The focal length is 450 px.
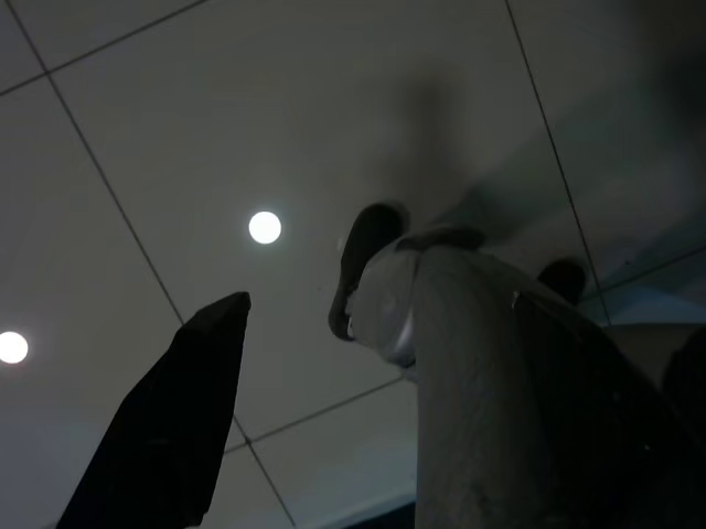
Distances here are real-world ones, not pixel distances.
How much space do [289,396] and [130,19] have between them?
516 mm

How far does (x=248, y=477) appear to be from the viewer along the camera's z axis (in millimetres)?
654

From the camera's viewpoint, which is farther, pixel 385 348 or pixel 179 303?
pixel 179 303

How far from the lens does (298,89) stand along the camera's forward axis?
550 mm

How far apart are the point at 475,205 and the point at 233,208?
1.025 feet

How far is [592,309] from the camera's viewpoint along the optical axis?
609 millimetres

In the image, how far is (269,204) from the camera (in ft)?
1.887

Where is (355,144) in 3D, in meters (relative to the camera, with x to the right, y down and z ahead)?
(-0.002, -0.149, 0.563)

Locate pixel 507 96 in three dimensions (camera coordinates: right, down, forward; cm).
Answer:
(18.8, -20.9, 55.8)

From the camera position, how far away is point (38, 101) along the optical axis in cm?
54.3

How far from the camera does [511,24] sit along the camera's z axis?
1.780 ft

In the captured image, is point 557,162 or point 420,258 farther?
point 557,162

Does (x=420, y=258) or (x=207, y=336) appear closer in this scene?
(x=207, y=336)

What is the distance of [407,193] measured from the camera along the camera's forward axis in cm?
57.4

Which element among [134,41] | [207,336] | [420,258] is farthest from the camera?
[134,41]

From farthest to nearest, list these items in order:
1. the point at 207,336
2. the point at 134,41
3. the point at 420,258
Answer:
1. the point at 134,41
2. the point at 420,258
3. the point at 207,336

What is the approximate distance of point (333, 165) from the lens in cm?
56.8

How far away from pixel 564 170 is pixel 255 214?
1.320 ft

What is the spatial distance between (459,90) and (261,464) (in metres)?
0.580

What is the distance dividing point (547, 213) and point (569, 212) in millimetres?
30

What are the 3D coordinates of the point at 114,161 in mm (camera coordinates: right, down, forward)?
(-304, -128, 559)

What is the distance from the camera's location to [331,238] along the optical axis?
1.917 ft

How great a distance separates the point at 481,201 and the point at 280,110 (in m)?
0.278
